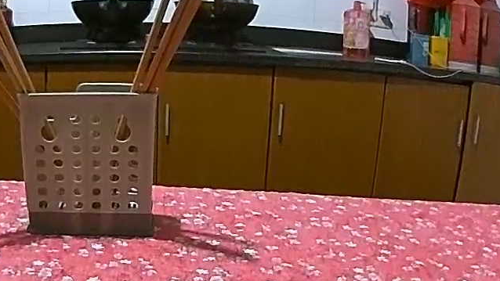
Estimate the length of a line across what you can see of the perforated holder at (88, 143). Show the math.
Physical span: about 13.1 cm
Opposite edges: (22, 157), (153, 160)
Apparent span = sqrt((153 - 22)^2 + (160 - 157)^2) = 131 px
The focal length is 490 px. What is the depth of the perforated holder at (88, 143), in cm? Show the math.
Distance = focal length * physical span / apparent span = 490 * 13.1 / 131 = 49.0 cm
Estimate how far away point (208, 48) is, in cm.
162.8
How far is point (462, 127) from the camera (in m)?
1.680
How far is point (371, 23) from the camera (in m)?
2.004
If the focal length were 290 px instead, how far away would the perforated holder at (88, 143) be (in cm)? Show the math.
Distance = focal length * physical span / apparent span = 290 * 13.1 / 131 = 29.0 cm
